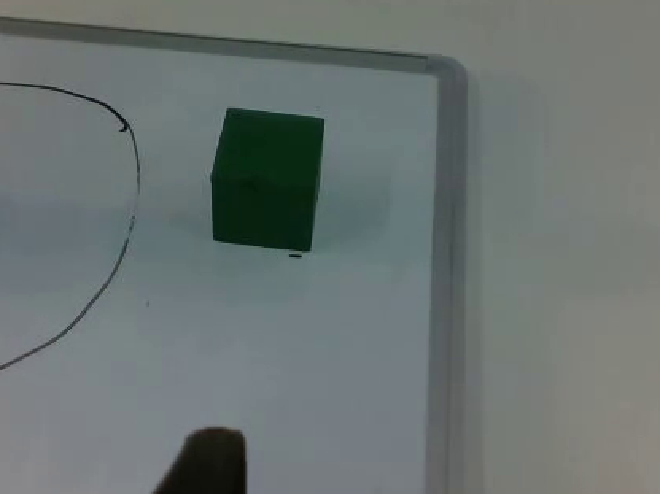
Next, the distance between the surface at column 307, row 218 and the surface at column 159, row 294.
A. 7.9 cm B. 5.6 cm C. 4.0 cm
A.
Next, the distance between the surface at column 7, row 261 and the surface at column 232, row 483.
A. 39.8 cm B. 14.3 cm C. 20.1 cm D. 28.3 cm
A.
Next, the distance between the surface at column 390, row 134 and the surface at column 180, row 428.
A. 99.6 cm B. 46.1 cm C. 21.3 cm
C.
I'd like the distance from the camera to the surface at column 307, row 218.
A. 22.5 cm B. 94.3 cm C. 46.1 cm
C.
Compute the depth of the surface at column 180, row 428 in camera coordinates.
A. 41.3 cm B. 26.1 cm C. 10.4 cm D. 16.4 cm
A.
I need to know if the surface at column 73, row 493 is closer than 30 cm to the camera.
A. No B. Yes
A.
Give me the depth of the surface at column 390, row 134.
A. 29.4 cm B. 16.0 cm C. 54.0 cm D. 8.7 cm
C.
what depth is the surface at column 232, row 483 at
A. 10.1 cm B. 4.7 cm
A.
